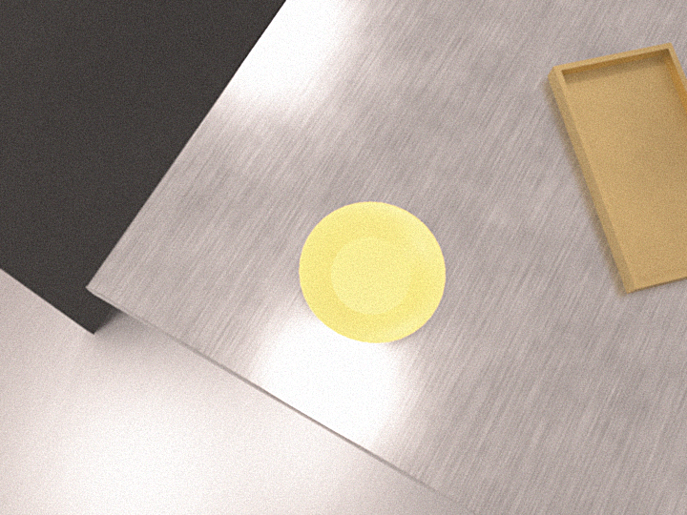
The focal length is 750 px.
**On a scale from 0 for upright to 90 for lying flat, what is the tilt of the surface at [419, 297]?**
61 degrees

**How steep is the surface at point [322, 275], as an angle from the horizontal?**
29 degrees

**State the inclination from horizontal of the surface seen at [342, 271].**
0 degrees

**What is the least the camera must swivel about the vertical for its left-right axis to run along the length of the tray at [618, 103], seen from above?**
76 degrees

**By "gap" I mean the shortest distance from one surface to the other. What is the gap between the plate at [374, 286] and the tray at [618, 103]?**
18.3 centimeters

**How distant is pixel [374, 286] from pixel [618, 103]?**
35.0 centimeters

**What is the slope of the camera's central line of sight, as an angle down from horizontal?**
73 degrees

